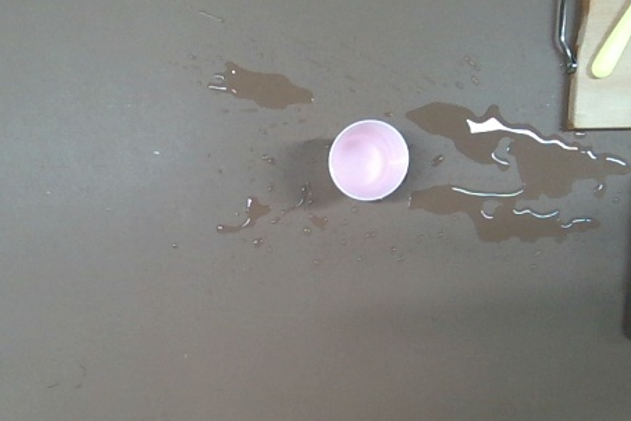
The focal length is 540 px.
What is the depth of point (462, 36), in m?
0.572
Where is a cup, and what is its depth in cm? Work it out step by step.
Position in the image: (370, 153)
Edge pixels: (339, 189), (398, 130)
Apparent size = √((398 - 339)² + (189 - 130)²) = 83 px
Physical size ≈ 8.3 cm
Depth = focal length · physical size / apparent size = 540 · 8.3 / 83 = 54.0 cm
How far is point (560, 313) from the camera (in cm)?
62.6
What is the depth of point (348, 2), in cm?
56.9
